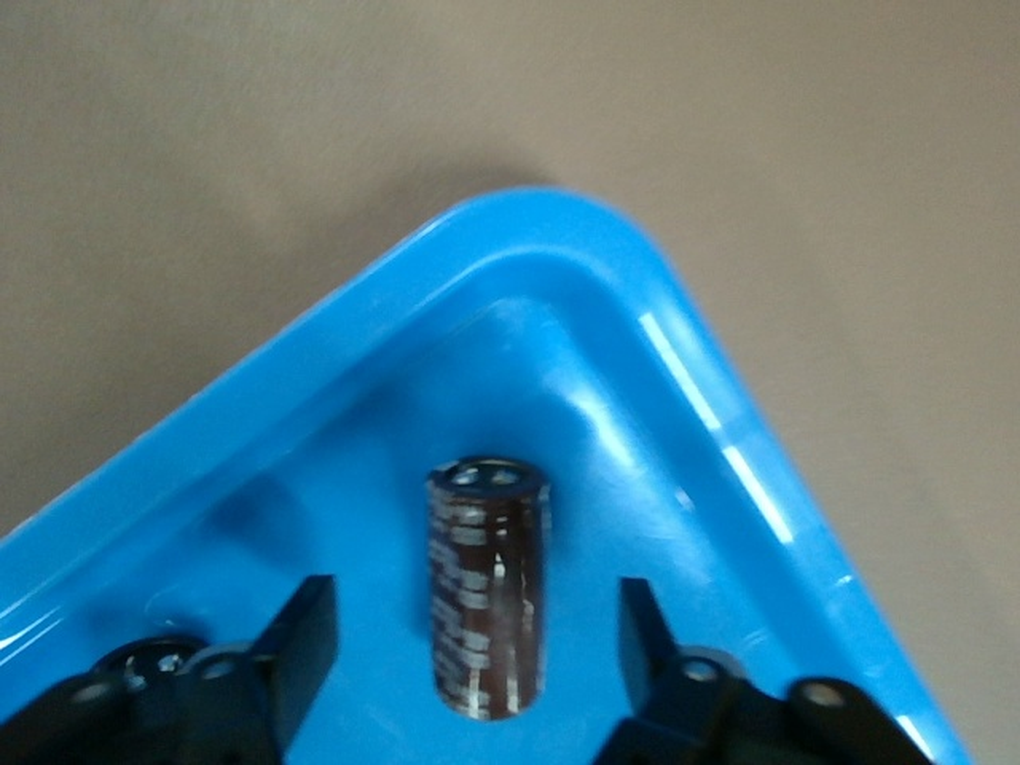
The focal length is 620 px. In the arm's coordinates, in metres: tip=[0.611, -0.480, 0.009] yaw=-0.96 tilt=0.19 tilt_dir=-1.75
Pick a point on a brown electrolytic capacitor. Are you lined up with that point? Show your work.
Brown electrolytic capacitor: pixel (488, 592)
Going straight down, the gripper lands at: (476, 622)
Error right in the picture ≈ 0.003 m
Error up in the picture ≈ 0.018 m
Picture right, in the arm's axes = (cos(yaw), sin(yaw)) = (cos(-0.96), sin(-0.96)) = (0.574, -0.819)
Picture up, in the arm's axes = (-sin(yaw), cos(yaw)) = (0.819, 0.574)
Move = error right · picture right + error up · picture up = 0.003 · (0.574, -0.819) + 0.018 · (0.819, 0.574) = (0.016, 0.008) m
Goal = tip + move = (0.611, -0.480) + (0.016, 0.008) = (0.627, -0.472) m
Distance to move = √(0.016² + 0.008²) = 0.018 m
Lined up (within 0.02 m)? 0.018 < 0.02, so yes
